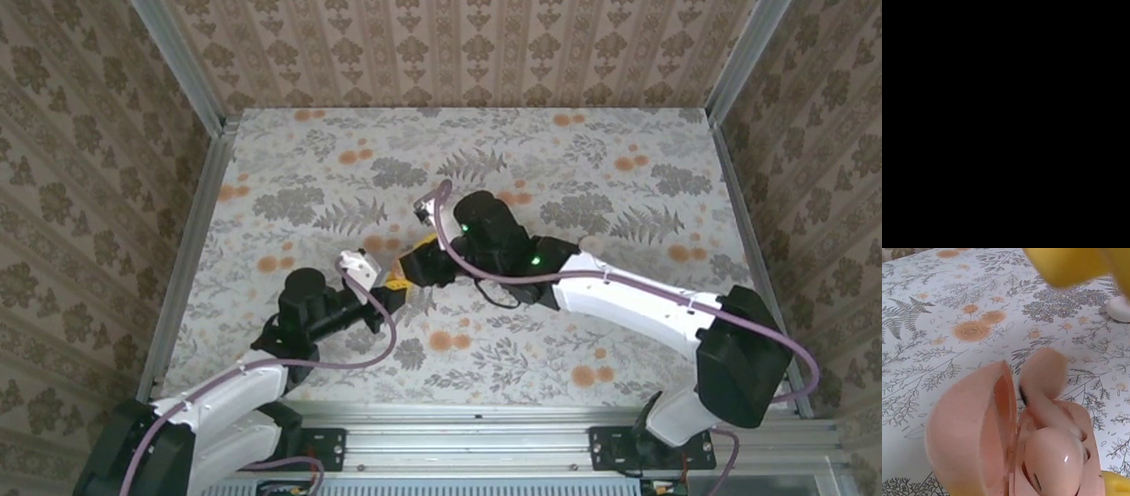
**Question:** Work out how far the point at (910,372) is from the camera's viewpoint. Answer in cm. Leave out the unit.
**Answer:** 36.1

**Question:** Work out how far the open charging case at (971,438) is from the camera's viewpoint. Answer in cm. Leave out the unit.
**Answer:** 6.4

**Question:** Work out how far the earbud at (1123,310) is from the camera's viewpoint. Answer in cm. Leave out the unit.
**Answer:** 42.4

**Question:** Work out how far the point at (1013,347) is from the camera's viewpoint. Answer in cm. Leave out the unit.
**Answer:** 39.0

